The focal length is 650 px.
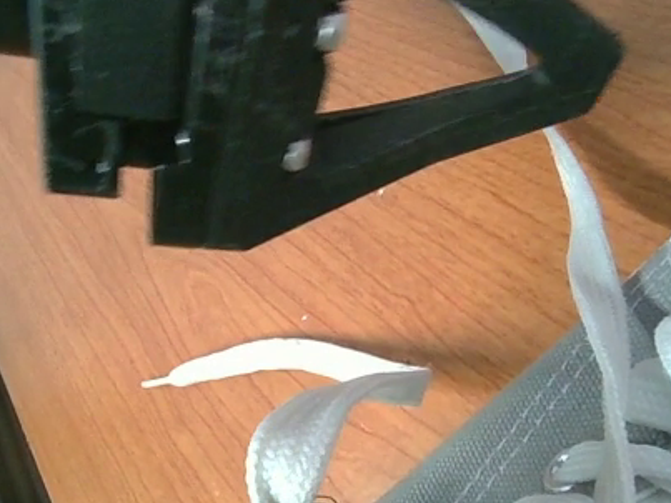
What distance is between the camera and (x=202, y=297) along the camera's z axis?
0.852 feet

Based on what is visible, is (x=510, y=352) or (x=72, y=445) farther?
(x=72, y=445)

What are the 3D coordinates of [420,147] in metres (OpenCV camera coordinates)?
(0.015, -0.019, 0.124)

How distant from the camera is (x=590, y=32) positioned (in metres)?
0.122

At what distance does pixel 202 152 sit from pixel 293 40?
0.87 inches

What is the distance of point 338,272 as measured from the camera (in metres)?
0.219

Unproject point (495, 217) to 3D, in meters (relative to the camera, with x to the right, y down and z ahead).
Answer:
(0.044, -0.009, 0.188)

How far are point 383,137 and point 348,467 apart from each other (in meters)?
0.111

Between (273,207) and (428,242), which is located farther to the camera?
(428,242)

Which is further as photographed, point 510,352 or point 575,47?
point 510,352

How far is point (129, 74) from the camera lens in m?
0.099

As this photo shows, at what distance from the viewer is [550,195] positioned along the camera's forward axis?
0.180 m

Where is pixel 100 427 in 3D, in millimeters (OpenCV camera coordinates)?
(-105, 79, 279)

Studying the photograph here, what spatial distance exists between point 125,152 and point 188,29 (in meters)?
0.024

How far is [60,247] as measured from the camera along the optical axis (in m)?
0.350

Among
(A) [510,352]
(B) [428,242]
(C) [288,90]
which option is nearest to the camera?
(C) [288,90]

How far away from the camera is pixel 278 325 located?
0.229 meters

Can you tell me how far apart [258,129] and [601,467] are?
2.91 inches

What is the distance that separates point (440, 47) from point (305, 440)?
0.161 metres

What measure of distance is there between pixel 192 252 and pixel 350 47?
0.102 metres

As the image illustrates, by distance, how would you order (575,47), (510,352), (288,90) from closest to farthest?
1. (288,90)
2. (575,47)
3. (510,352)

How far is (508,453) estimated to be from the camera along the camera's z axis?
12.2 cm

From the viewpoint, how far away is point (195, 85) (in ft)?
0.315
